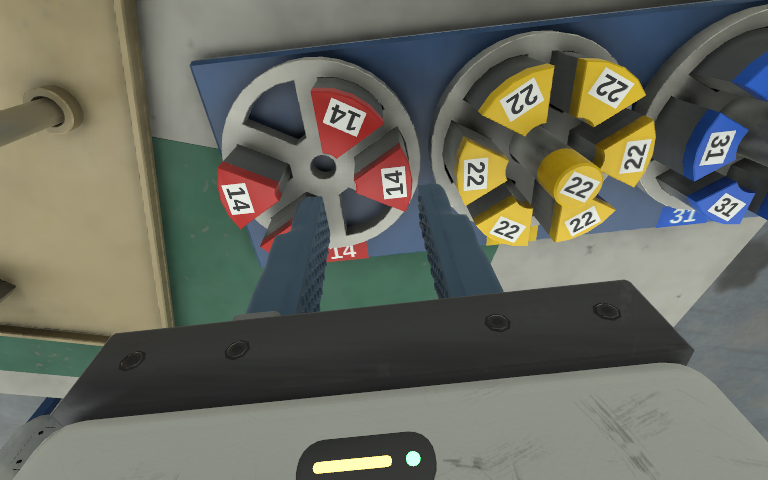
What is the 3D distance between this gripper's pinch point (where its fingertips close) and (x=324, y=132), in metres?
0.046

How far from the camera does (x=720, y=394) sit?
5.5 cm

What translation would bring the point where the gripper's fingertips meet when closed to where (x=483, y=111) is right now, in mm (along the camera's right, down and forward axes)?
(52, -47, 11)

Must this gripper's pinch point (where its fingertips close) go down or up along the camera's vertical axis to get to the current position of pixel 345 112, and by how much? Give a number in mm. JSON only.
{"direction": "up", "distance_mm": 45}

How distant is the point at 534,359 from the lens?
6.3 centimetres

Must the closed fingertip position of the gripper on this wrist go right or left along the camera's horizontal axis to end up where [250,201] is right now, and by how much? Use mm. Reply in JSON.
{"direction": "left", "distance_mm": 64}

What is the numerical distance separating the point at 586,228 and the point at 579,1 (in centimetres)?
12.3

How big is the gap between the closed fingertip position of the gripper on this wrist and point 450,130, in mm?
80

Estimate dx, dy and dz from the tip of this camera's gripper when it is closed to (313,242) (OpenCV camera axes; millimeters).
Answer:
(-20, 14, -33)

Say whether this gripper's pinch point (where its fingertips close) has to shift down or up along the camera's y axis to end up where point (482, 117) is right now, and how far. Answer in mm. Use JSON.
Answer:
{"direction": "up", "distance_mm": 56}

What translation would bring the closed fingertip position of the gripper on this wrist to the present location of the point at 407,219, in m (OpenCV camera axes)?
(0.021, -0.001, 0.092)

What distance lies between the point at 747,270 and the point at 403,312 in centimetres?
201.4

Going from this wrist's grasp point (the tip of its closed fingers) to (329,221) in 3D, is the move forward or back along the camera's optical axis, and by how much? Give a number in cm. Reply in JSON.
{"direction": "forward", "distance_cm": 7.7}

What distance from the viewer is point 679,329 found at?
1647 millimetres

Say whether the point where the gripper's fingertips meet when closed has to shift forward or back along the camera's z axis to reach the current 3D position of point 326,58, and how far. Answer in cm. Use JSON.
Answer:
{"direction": "forward", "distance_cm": 3.2}

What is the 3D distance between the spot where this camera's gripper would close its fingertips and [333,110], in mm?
50

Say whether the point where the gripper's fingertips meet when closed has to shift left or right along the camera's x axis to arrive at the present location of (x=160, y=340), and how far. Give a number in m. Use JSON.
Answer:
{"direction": "left", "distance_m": 0.041}

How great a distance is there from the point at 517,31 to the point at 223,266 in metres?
0.250

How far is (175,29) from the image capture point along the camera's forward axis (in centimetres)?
19.9

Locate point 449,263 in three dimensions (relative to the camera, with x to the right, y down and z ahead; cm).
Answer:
(1.9, 0.7, 10.9)
